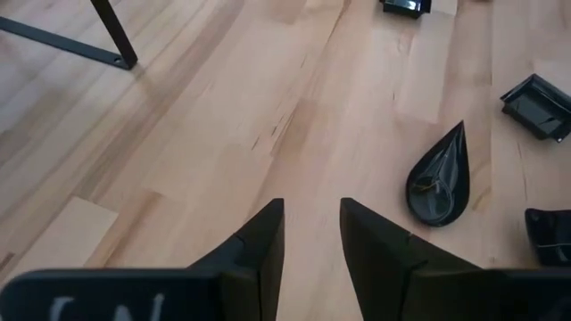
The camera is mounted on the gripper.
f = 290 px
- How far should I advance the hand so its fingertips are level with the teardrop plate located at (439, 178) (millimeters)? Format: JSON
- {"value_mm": 119}
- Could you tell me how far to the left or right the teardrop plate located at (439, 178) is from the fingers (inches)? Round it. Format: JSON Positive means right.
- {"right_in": 4}
